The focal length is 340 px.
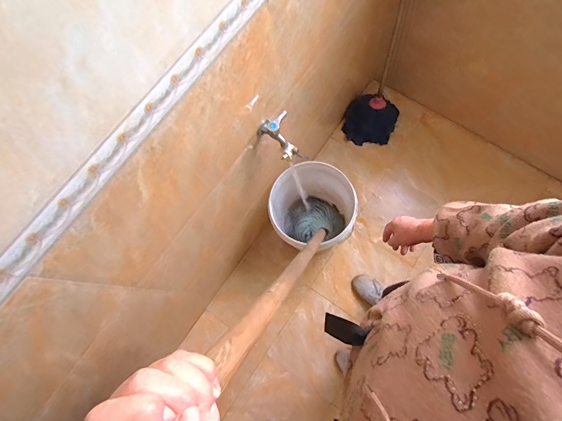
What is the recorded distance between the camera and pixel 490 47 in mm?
1064

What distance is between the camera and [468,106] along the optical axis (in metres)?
1.325

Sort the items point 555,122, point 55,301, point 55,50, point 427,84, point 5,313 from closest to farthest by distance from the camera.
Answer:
point 55,50, point 5,313, point 55,301, point 555,122, point 427,84

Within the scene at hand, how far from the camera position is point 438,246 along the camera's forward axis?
530 millimetres

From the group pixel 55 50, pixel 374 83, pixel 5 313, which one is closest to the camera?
pixel 55 50

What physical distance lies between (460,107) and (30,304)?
150.3 cm

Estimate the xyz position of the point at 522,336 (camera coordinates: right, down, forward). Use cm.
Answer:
(15.3, 8.0, 20.0)

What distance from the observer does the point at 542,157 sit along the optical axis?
127.8 centimetres

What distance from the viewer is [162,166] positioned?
640 millimetres

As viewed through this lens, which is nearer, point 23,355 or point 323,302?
point 23,355

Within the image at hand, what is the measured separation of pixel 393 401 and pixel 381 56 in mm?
1391

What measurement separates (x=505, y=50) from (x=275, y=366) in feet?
4.521

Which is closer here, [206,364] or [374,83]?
[206,364]

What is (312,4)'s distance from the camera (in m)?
0.757

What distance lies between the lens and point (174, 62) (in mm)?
530

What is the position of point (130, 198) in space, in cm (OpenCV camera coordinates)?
(-25.9, -2.0, 62.1)

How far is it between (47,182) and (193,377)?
1.191 ft

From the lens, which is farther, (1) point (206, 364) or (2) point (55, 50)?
(2) point (55, 50)

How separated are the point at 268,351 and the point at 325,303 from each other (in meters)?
0.282

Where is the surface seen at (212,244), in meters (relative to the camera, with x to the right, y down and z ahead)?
(-0.211, 0.105, 1.089)

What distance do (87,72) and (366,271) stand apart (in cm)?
117.2

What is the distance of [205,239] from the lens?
3.329 ft

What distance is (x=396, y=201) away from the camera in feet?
4.667
